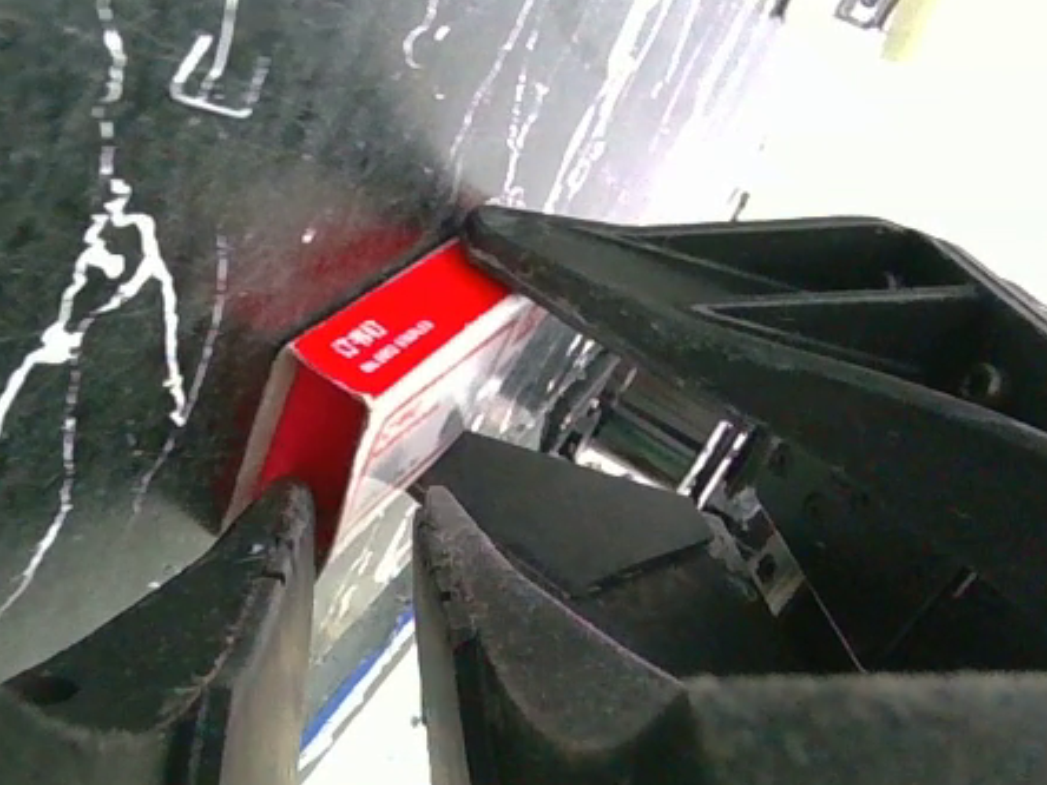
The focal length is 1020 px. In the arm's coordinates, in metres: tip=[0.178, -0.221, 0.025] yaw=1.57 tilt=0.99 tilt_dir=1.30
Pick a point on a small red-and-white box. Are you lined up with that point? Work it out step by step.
Small red-and-white box: at (376, 380)
Spot straight below the gripper: (279, 446)
Error right in the picture ≈ 0.011 m
Error up in the picture ≈ 0.017 m
Picture right, in the arm's axes = (cos(yaw), sin(yaw)) = (cos(1.57), sin(1.57)) = (0.001, 1.000)
Picture up, in the arm's axes = (-sin(yaw), cos(yaw)) = (-1.000, 0.001)
Move = error right × picture right + error up × picture up = 0.011 × (0.001, 1.000) + 0.017 × (-1.000, 0.001) = (-0.017, 0.011) m
New position = tip + move = (0.178, -0.221) + (-0.017, 0.011) = (0.161, -0.210) m
Distance to move = √((-0.017)² + 0.011²) = 0.02025 m
Lined up (within 0.02 m)? 0.02025 ≥ 0.02, so no
